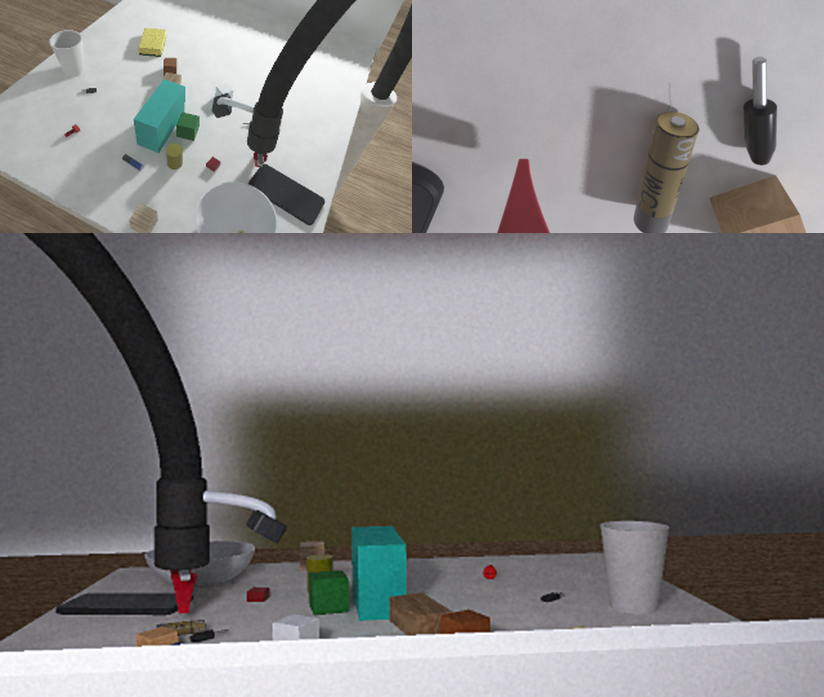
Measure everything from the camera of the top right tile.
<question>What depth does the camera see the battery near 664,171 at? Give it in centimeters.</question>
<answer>I'd estimate 11.8 centimeters.</answer>
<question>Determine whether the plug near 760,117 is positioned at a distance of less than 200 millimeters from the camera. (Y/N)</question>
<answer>Y</answer>
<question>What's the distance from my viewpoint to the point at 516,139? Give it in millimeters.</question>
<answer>124 millimeters from the camera.</answer>
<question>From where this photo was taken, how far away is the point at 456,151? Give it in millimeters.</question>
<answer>Somewhere near 125 millimeters.</answer>
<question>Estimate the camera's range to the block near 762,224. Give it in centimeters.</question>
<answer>I'd say 13.0 centimeters.</answer>
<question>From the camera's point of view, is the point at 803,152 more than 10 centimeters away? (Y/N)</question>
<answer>Y</answer>
